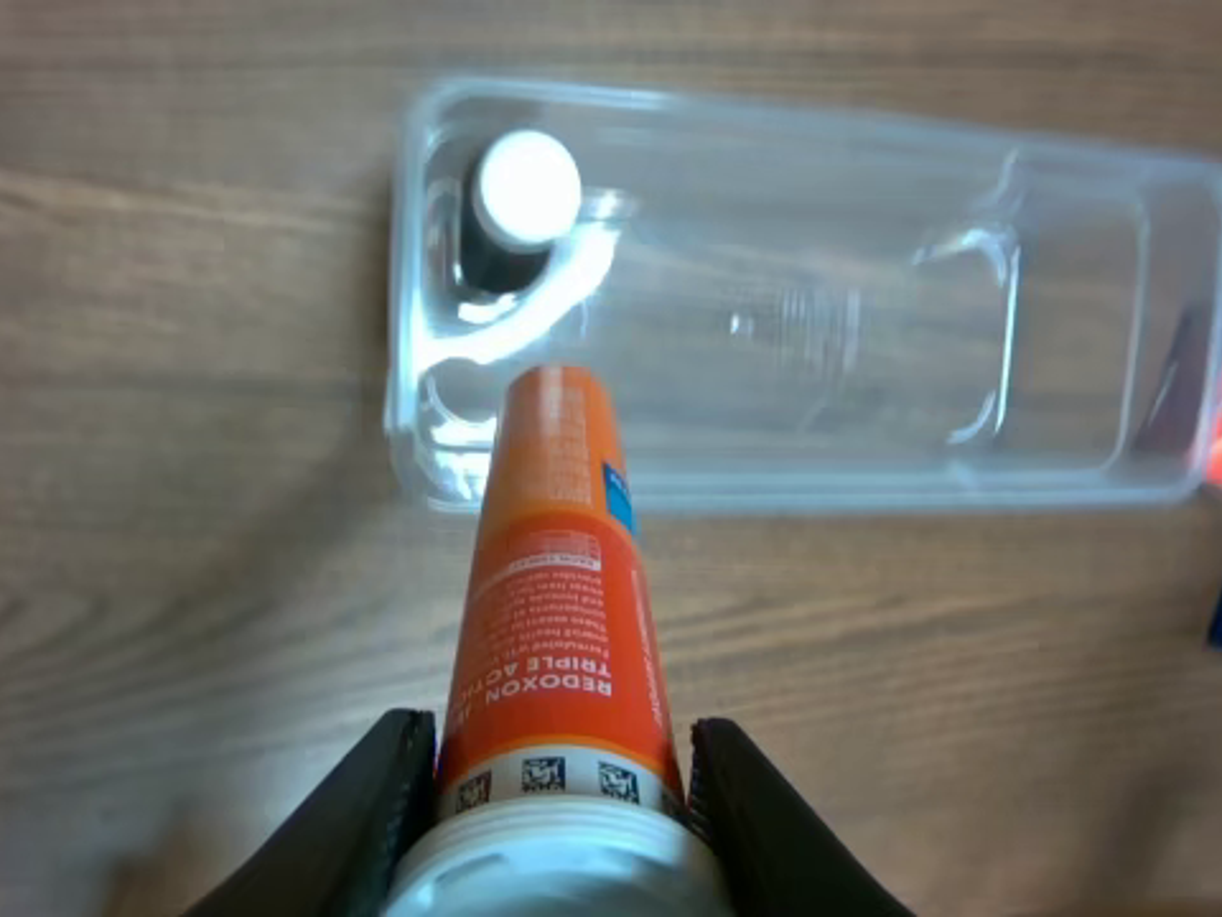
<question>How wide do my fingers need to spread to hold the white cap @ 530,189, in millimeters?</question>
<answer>The white cap @ 530,189 has a width of 30 mm.</answer>
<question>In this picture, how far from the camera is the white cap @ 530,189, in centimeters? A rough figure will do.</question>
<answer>The distance between the lens and the white cap @ 530,189 is 23 cm.</answer>
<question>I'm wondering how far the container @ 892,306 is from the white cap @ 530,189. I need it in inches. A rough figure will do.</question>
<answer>The vector from the white cap @ 530,189 to the container @ 892,306 has a length of 9 in.</answer>
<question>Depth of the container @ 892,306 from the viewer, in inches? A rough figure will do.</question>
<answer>Relative to the camera, the container @ 892,306 sits at a depth of 16 in.</answer>
